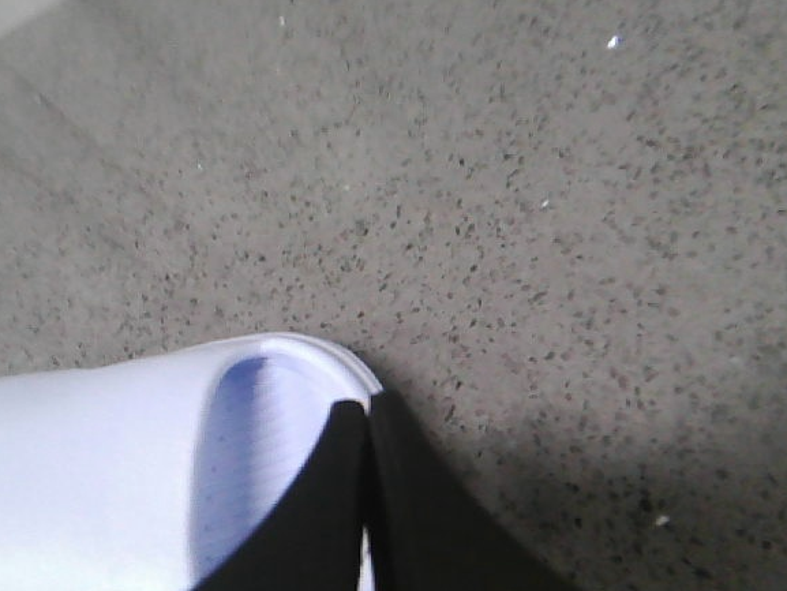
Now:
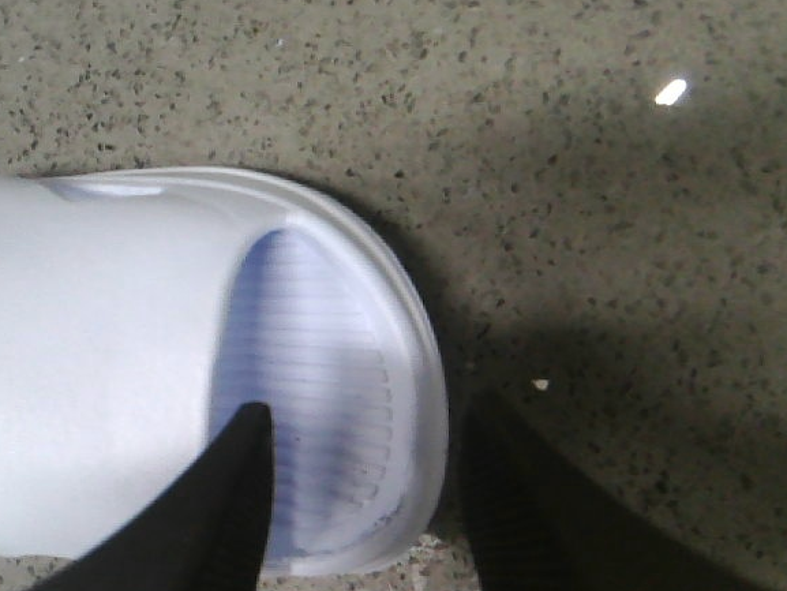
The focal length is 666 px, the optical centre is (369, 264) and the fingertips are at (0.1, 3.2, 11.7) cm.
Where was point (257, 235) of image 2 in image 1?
[236, 359]
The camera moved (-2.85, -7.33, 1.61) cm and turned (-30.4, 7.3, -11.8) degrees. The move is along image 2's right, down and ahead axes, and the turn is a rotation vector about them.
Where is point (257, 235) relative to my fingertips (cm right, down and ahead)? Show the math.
Match in image 1: (236, 359)
Lens distortion: small
Corrected for the turn = (236, 359) rotated by (30.4, -7.3, 11.8) degrees = (149, -55)
Shift in y = -55 - 235 = -290 px
Pixels from centre = -55 - 264 = -319 px
Depth = (focal length * move down - pixels from centre * move ahead) / shift = (666 * (-7.33) - (-319) * 1.61) / (-290) = (-4881.78 - (-513.59)) / (-290) = -4368.19 / (-290) = 15.1 cm
Right of the camera = (x - centre x) * depth / focal length = (257 - 369) * 15.1 / 666 = -2.5 cm
Down from the camera = (y - centre y) * depth / focal length = (235 - 264) * 15.1 / 666 = -0.7 cm
Offset = (right, down, depth) - fingertips = (-2.5, -0.7, 15.1) - (0.1, 3.2, 11.7) = (-2.6, -3.9, 3.4) cm
Between the fingers? no
